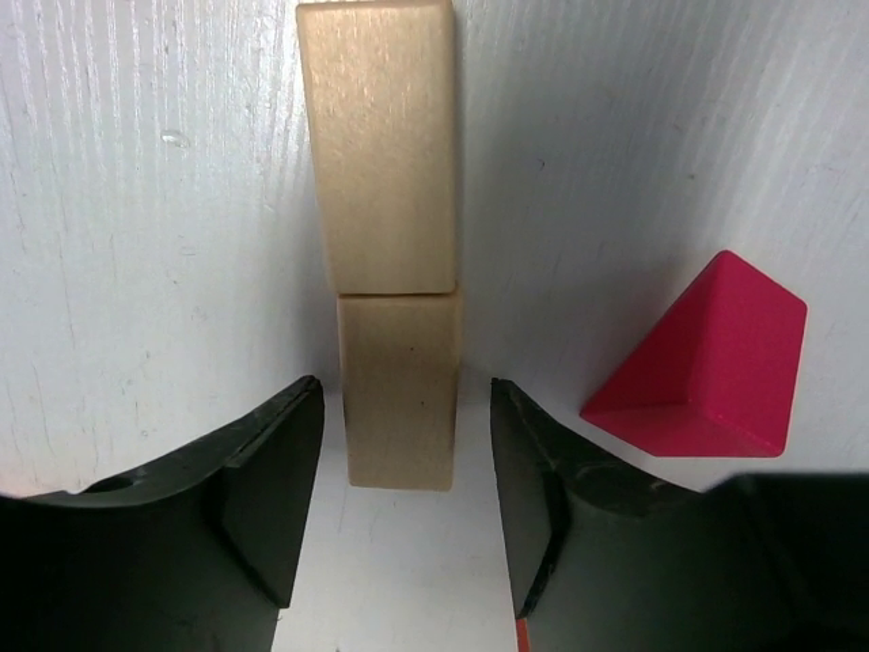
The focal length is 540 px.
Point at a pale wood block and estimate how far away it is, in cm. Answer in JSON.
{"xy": [378, 60], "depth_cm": 10.1}
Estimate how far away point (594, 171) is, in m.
0.122
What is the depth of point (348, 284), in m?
0.123
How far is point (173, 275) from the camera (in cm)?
13.9
